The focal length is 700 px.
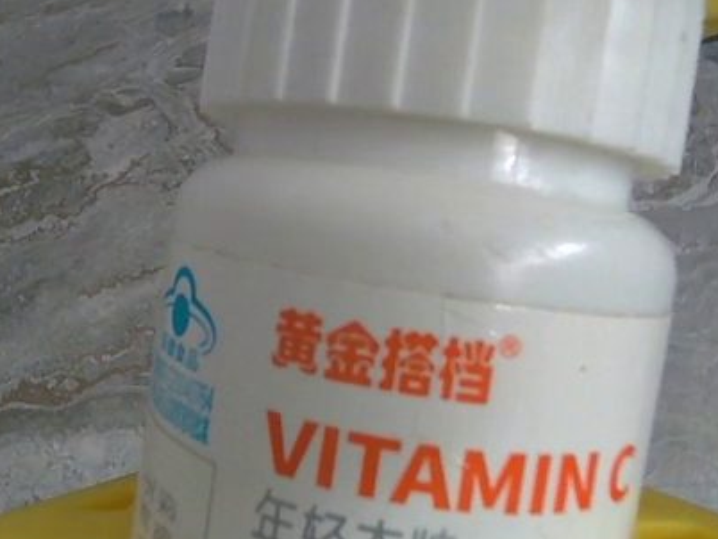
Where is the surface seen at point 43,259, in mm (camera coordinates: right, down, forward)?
(-138, -4, 301)

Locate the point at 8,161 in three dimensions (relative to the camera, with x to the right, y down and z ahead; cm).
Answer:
(-16.9, -5.2, 32.8)

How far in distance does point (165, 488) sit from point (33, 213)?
0.978ft

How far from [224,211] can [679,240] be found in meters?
0.402

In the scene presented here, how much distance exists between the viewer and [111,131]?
0.355 m

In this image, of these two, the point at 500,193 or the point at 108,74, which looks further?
the point at 108,74

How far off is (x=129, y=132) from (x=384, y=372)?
344 mm

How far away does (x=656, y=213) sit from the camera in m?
0.412

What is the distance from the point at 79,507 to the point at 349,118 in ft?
0.184

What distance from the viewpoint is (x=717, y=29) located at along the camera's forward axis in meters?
0.112

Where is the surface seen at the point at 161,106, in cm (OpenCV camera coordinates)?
(-10.7, -8.9, 37.3)

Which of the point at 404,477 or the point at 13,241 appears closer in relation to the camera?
the point at 404,477

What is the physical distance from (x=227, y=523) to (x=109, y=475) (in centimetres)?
23.0

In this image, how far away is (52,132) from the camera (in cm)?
34.5

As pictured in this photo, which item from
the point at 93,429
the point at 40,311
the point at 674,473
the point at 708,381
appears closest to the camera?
the point at 93,429

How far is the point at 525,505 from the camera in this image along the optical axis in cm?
4.6

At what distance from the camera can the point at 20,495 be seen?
0.244 m

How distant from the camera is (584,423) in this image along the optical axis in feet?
0.158

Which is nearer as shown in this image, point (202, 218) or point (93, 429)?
point (202, 218)

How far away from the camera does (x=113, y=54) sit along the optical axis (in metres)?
0.389

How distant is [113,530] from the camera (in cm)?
7.2

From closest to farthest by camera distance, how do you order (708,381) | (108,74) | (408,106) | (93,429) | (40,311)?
(408,106) < (93,429) < (40,311) < (708,381) < (108,74)

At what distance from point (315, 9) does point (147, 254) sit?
0.937 feet
